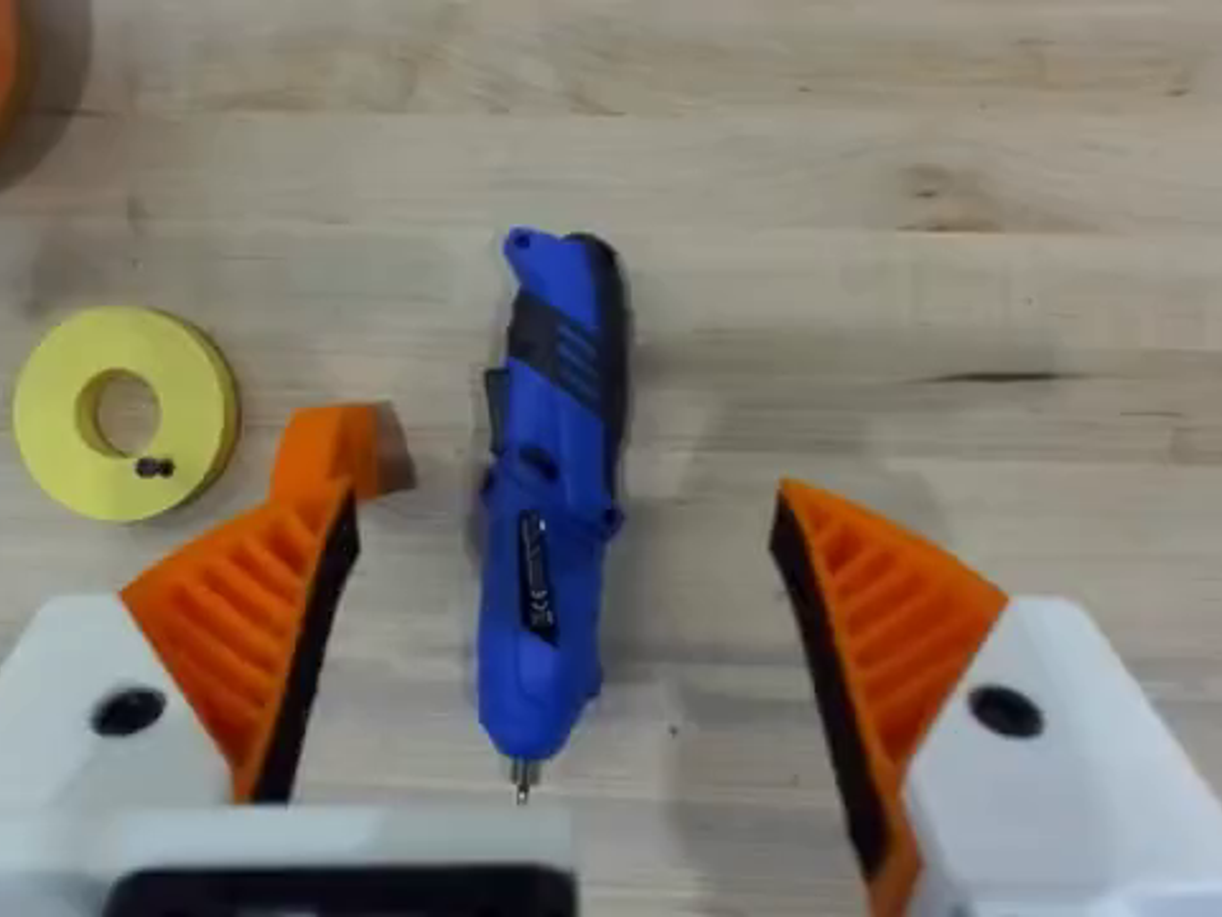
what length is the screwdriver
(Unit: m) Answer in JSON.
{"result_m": 0.217}
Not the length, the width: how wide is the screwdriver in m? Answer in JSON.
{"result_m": 0.054}
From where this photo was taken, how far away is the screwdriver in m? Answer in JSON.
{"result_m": 0.346}
